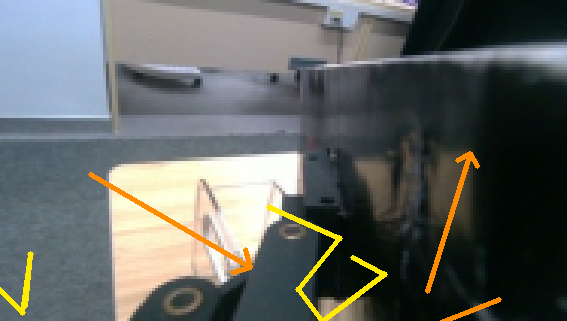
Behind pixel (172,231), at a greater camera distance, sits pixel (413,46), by 1.16 m.
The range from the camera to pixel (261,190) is 0.37 m.
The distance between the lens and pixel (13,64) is 1.30 m.
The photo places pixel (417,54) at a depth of 1.62 m.
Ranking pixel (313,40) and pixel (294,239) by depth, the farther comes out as pixel (313,40).
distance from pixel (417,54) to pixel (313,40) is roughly 0.51 m
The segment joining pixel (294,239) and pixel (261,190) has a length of 0.30 m.
